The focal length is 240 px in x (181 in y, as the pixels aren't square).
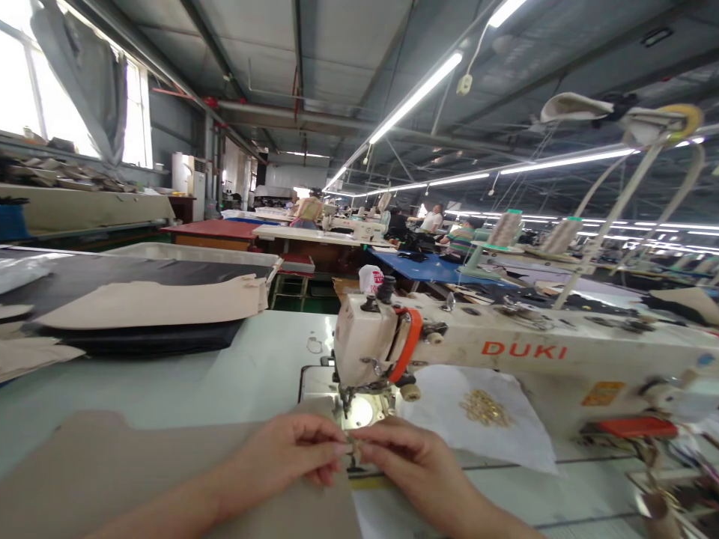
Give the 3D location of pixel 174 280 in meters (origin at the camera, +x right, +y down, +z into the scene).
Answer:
(-0.468, 0.037, 0.599)

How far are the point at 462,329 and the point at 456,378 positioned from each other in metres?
0.267

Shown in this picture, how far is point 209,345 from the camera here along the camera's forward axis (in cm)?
37.3

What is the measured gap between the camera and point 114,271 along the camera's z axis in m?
0.629

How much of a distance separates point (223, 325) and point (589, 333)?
52.7 centimetres

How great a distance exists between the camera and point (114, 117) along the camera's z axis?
339.5 centimetres

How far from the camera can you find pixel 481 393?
1.366 feet

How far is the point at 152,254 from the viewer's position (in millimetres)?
1506

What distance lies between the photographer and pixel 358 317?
24.3cm

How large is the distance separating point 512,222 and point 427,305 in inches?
18.57

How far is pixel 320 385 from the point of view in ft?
1.235

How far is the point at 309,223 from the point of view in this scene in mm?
3376

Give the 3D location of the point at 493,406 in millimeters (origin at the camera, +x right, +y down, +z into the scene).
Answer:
(210, 287, 391)

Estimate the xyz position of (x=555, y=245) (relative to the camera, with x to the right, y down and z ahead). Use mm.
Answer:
(490, -82, 613)

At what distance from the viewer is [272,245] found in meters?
2.264
